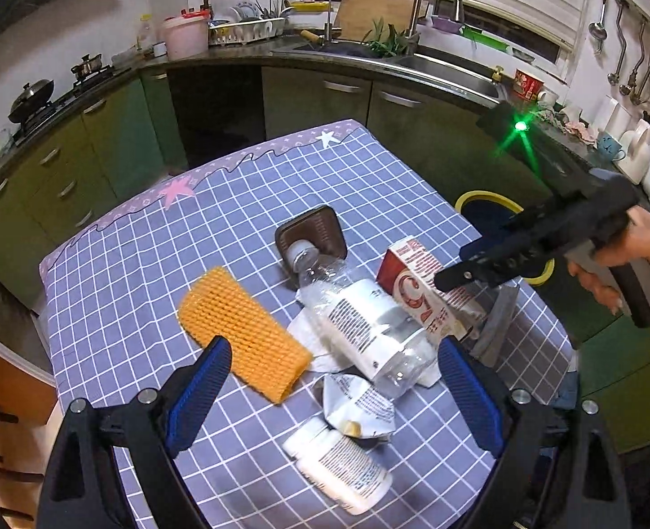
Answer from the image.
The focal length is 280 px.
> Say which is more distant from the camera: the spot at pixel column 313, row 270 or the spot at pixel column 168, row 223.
the spot at pixel column 168, row 223
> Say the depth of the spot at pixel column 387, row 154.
17.3 in
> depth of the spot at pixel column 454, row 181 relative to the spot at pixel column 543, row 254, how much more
24.8 in
